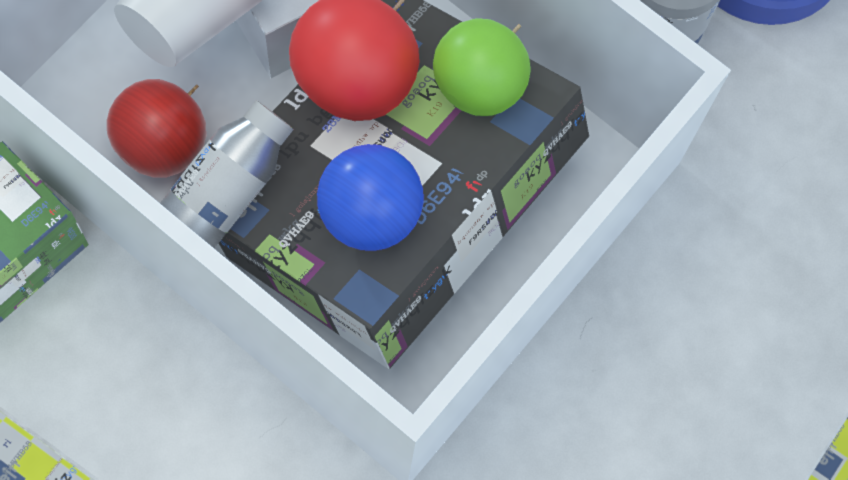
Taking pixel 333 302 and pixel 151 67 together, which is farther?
pixel 151 67

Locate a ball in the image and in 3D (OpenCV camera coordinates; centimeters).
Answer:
[370,197], at (-3.2, -2.5, 99.5)

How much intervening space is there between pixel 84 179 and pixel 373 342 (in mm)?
204

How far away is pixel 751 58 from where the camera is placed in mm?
1209

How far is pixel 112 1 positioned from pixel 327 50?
239 mm

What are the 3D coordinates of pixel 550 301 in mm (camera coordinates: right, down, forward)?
(80, 39, 1064)

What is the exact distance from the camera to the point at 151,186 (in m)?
1.160

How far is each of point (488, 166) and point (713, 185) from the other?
7.92 inches

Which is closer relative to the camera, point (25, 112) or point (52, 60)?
point (25, 112)

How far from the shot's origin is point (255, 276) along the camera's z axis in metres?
1.118

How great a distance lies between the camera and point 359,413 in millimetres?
1004

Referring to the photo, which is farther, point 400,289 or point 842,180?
point 842,180

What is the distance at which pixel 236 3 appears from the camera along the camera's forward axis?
1.063 meters

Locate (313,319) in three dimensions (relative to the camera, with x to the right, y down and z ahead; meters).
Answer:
(-0.075, 0.054, 1.137)

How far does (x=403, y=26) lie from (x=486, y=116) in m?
0.081

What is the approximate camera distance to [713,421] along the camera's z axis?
3.707 ft

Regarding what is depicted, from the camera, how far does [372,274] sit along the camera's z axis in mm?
1037

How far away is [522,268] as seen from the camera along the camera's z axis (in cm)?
115.3
